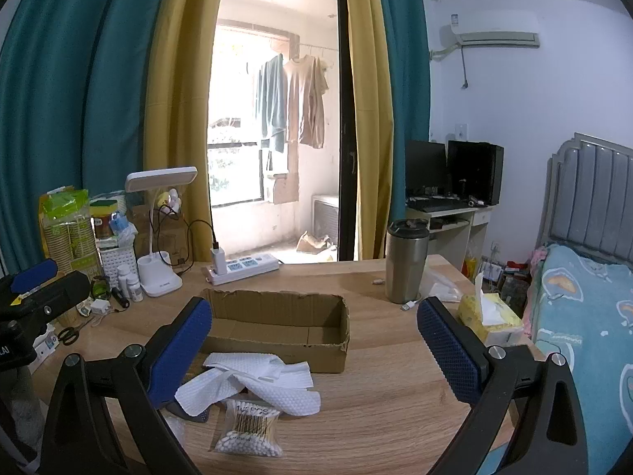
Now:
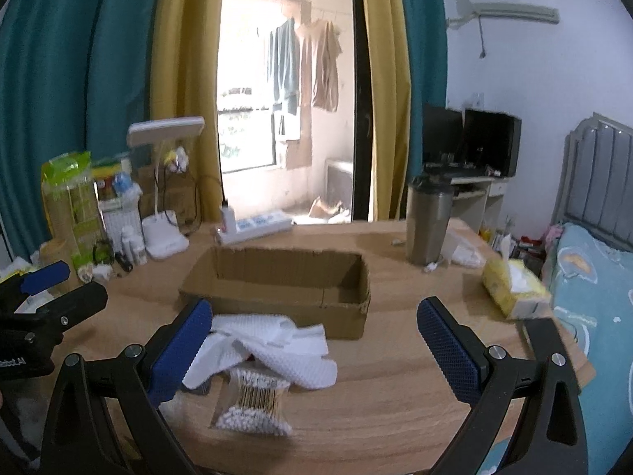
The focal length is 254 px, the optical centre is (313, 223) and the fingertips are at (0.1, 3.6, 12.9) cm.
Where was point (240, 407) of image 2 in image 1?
[237, 432]
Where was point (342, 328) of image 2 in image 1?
[325, 364]
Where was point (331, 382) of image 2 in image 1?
[315, 411]
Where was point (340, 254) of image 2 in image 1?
[323, 297]
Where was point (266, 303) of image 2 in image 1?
[256, 342]
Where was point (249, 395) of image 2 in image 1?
[244, 422]
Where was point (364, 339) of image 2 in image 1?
[345, 373]
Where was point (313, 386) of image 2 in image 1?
[299, 414]
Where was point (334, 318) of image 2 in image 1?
[318, 356]
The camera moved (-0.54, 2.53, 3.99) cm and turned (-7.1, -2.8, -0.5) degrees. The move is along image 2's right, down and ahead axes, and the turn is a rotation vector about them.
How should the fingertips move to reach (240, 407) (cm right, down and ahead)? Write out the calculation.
In image 1: (237, 432)
Lens distortion: too large to triangulate
Depth: about 18.9 cm
Right of the camera: about -7.0 cm
Down from the camera: about 17.6 cm
From the fingertips = (right, down, depth) - fingertips = (-7.0, 17.6, 18.9) - (0.1, 3.6, 12.9) = (-7.1, 14.0, 6.0) cm
Between the fingers? no
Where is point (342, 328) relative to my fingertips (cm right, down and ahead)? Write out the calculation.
In image 1: (325, 364)
Lens distortion: too large to triangulate
Depth: about 29.9 cm
Right of the camera: about 3.7 cm
Down from the camera: about 13.2 cm
From the fingertips = (right, down, depth) - fingertips = (3.7, 13.2, 29.9) - (0.1, 3.6, 12.9) = (3.6, 9.6, 17.0) cm
Between the fingers? no
